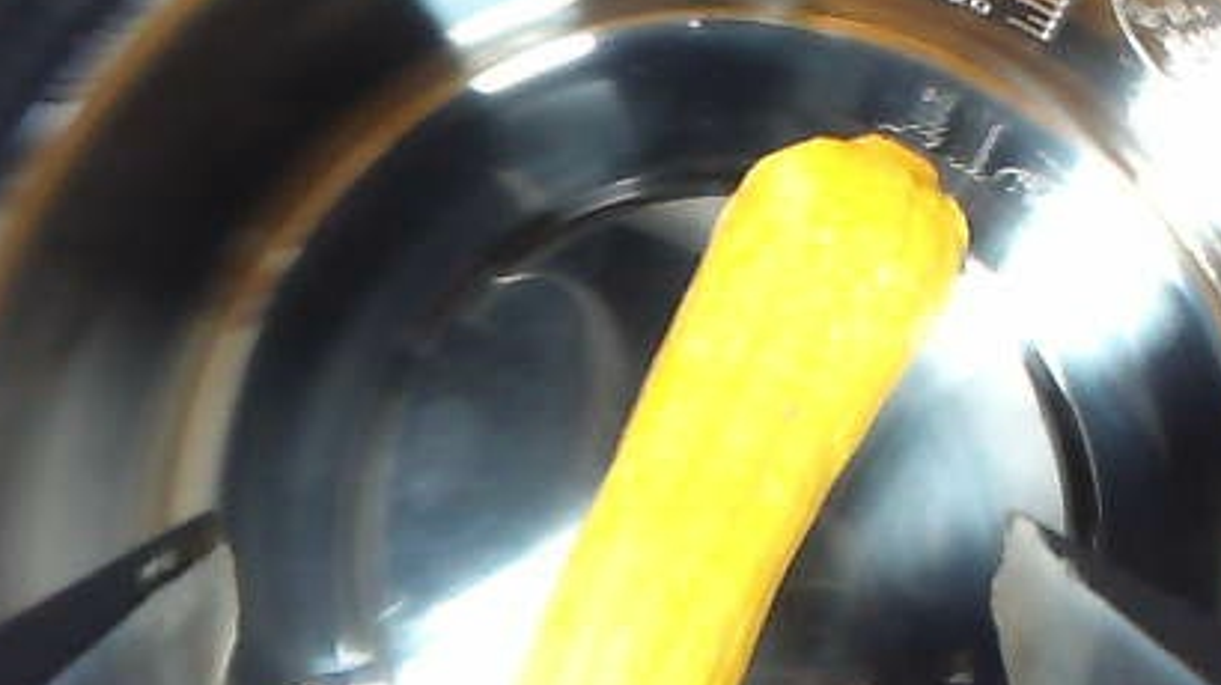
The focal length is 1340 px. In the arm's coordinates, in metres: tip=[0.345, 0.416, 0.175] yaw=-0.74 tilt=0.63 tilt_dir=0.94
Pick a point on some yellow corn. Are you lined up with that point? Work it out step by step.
Yellow corn: pixel (719, 516)
Going straight down, the gripper lands at: (648, 576)
Offset right in the picture ≈ 0.011 m
Offset up in the picture ≈ 0.009 m
Picture right, in the arm's axes = (cos(yaw), sin(yaw)) = (cos(-0.74), sin(-0.74)) = (0.738, -0.674)
Picture up, in the arm's axes = (-sin(yaw), cos(yaw)) = (0.674, 0.738)
Move = offset right × picture right + offset up × picture up = 0.011 × (0.738, -0.674) + 0.009 × (0.674, 0.738) = (0.014, -0.001) m
Target = tip + move = (0.345, 0.416) + (0.014, -0.001) = (0.359, 0.415) m
Length of the move = √(0.014² + (-0.001)²) = 0.014 m
Lined up (within 0.02 m)? 0.014 < 0.02, so yes
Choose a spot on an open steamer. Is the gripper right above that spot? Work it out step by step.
Open steamer: pixel (1, 326)
Going straight down, the gripper lands at: (648, 576)
Offset right in the picture ≈ -0.089 m
Offset up in the picture ≈ 0.032 m
Picture right, in the arm's axes = (cos(yaw), sin(yaw)) = (cos(-0.74), sin(-0.74)) = (0.738, -0.674)
Picture up, in the arm's axes = (-sin(yaw), cos(yaw)) = (0.674, 0.738)
Move = offset right × picture right + offset up × picture up = -0.089 × (0.738, -0.674) + 0.032 × (0.674, 0.738) = (-0.044, 0.084) m
Target = tip + move = (0.345, 0.416) + (-0.044, 0.084) = (0.301, 0.500) m
Length of the move = √((-0.044)² + 0.084²) = 0.095 m
Lined up (within 0.02 m)? 0.095 ≥ 0.02, so no
